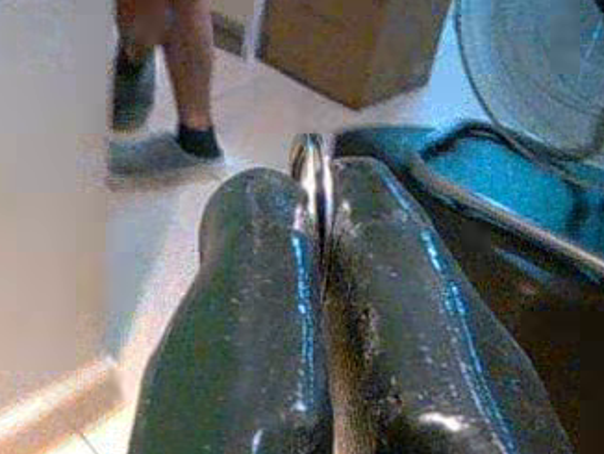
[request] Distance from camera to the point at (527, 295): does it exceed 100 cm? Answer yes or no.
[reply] No.
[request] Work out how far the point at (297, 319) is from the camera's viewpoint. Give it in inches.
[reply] 2.6 in from the camera.
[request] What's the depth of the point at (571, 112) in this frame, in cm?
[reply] I'd estimate 90.5 cm.
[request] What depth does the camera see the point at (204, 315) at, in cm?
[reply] Roughly 6.7 cm from the viewpoint.
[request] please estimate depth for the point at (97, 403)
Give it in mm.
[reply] It's about 944 mm away.
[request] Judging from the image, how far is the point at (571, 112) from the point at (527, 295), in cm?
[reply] Around 23.6 cm, point to point.
